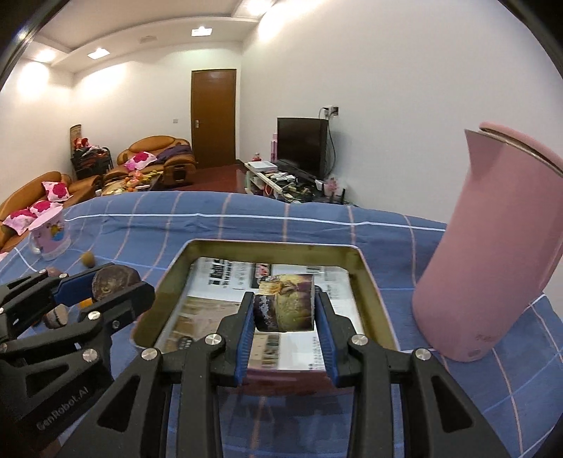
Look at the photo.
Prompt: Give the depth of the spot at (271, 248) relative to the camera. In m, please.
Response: It's roughly 0.247m from the lens.

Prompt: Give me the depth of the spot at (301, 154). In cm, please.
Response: Roughly 165.5cm.

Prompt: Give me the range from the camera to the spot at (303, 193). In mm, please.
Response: Roughly 1437mm.

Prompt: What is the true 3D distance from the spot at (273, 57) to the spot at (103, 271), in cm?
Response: Somewhere around 304.2cm.

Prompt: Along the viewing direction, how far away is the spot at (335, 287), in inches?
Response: Roughly 9.7in from the viewpoint.

